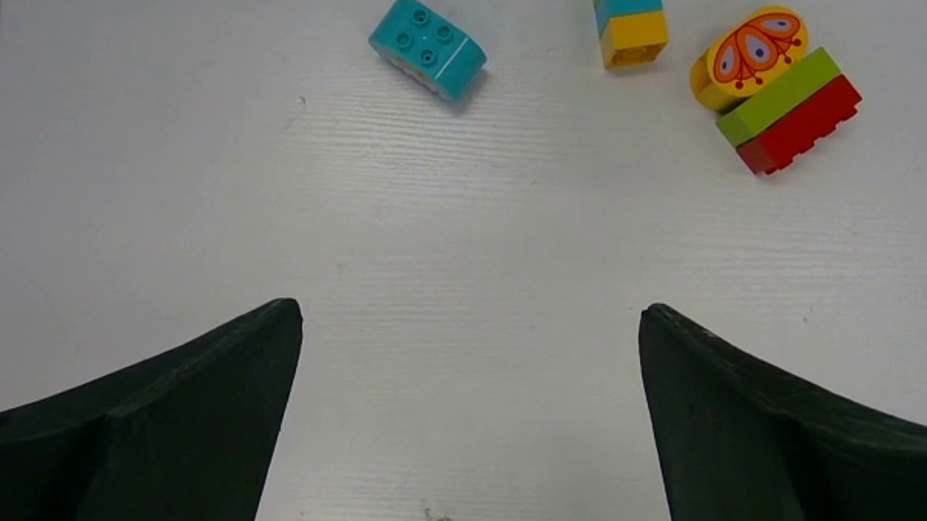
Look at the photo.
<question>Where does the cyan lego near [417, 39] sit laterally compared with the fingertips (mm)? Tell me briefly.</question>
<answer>34 mm left to line up with the cyan lego near [417, 39].</answer>
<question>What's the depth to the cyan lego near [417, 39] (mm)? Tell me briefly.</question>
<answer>That's 332 mm.</answer>
